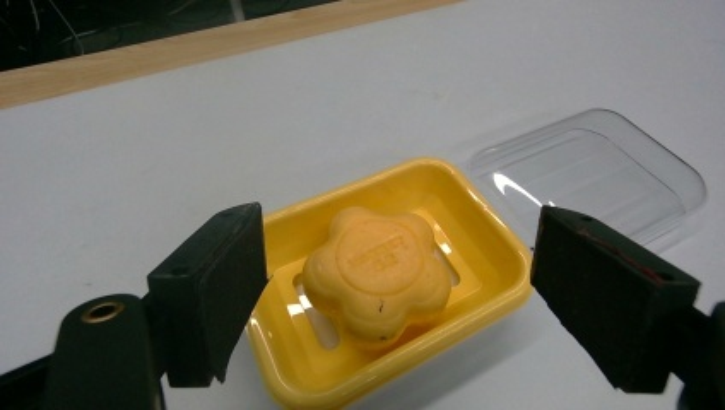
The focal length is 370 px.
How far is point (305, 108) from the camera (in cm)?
28.2
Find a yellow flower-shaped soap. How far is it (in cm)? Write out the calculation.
Position in the image: (377, 277)
Opposite edges: (338, 324), (425, 220)
Size in the image = √((425 - 338)² + (324 - 220)²) = 136 px
True size ≈ 6.0 cm
Depth = focal length × true size / size in the image = 370 × 6.0 / 136 = 16.3 cm
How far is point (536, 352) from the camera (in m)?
0.182
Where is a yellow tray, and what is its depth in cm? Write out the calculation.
Position in the image: (318, 371)
Opposite edges: (251, 340), (491, 208)
Size in the image = √((491 - 251)² + (340 - 208)²) = 274 px
True size ≈ 12.7 cm
Depth = focal length × true size / size in the image = 370 × 12.7 / 274 = 17.1 cm
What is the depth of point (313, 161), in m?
0.251
